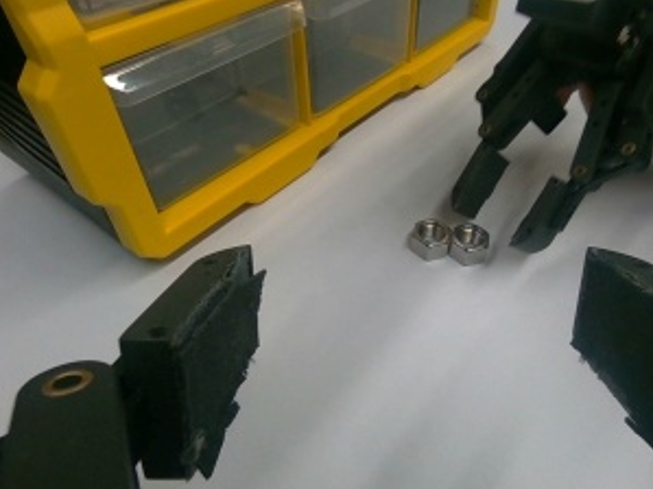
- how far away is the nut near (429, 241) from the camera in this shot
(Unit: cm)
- 26.1 centimeters
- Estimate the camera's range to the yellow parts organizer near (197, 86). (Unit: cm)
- 23.5 centimeters
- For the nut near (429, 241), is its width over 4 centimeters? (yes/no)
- no
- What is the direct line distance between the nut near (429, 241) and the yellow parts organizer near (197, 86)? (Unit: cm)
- 14.3 centimeters
